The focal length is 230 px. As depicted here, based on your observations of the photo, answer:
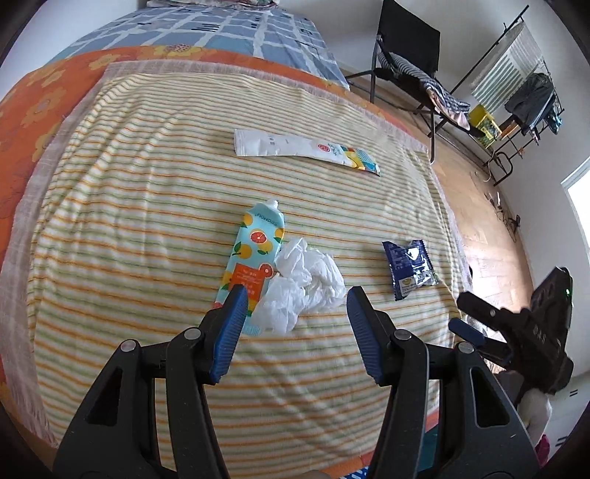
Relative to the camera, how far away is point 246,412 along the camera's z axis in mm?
112

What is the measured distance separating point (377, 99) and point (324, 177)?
1283 millimetres

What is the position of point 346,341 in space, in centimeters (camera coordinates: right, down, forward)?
(4.0, 8.4, 16.0)

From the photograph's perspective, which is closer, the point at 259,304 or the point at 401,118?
the point at 259,304

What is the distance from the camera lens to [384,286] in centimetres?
19.8

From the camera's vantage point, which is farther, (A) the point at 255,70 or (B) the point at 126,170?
(A) the point at 255,70

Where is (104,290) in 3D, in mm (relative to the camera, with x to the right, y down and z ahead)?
(-126, 38, 107)

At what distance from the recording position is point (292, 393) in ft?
0.42

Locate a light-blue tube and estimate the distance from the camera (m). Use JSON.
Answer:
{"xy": [253, 258], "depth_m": 0.153}

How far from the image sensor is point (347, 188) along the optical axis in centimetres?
23.0

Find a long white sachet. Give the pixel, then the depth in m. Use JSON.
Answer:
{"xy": [306, 151], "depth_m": 0.211}

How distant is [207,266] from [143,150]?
0.395 ft

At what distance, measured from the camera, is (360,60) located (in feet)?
3.66

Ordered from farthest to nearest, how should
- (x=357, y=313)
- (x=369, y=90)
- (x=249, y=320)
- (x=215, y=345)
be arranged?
(x=369, y=90) > (x=249, y=320) > (x=357, y=313) > (x=215, y=345)

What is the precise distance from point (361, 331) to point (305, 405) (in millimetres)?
92

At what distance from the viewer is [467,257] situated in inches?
33.07

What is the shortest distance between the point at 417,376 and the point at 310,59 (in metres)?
0.65

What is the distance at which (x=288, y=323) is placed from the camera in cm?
13.5

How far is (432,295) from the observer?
0.22 meters

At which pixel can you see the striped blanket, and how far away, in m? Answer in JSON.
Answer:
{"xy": [148, 206], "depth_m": 0.142}

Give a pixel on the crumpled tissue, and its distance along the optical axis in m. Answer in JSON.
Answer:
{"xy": [304, 286], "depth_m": 0.147}
